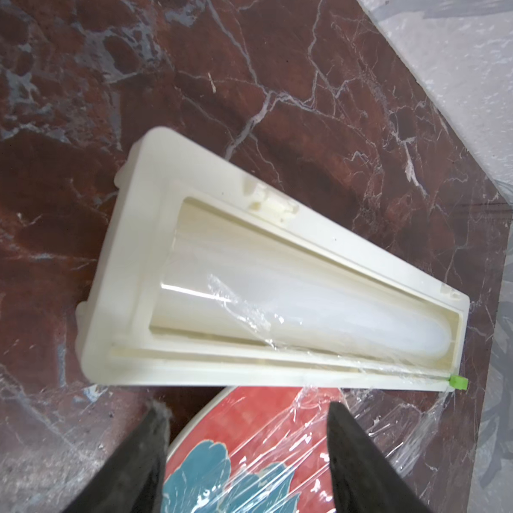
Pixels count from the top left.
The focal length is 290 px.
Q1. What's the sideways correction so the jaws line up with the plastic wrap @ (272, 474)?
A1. 2.2 cm right, roughly.

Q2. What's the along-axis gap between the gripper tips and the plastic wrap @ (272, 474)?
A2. 7.6 cm ahead.

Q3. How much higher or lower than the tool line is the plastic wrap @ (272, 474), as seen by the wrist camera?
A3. Should be 17.6 cm down.

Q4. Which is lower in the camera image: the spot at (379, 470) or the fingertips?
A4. The spot at (379, 470) is lower in the camera image.

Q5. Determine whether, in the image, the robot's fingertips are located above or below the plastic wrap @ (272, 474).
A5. The robot's fingertips appear above the plastic wrap @ (272, 474) in the image.

